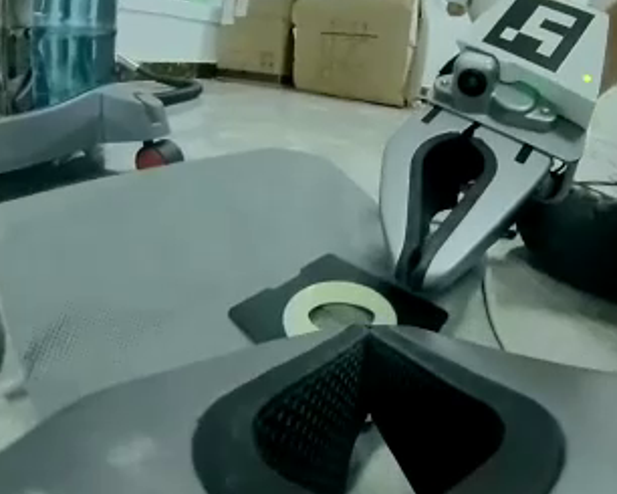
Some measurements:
Prompt: How far is point (505, 218) from where the picture was taken?
Response: about 13.2 cm

Prompt: How far is point (436, 138) from where the picture was taken?
Response: about 16.0 cm

Prompt: How far is point (613, 224) from where the picture was taken?
Response: about 17.1 cm

Prompt: How far is point (603, 164) from where the picture was taken?
Response: about 69.7 cm

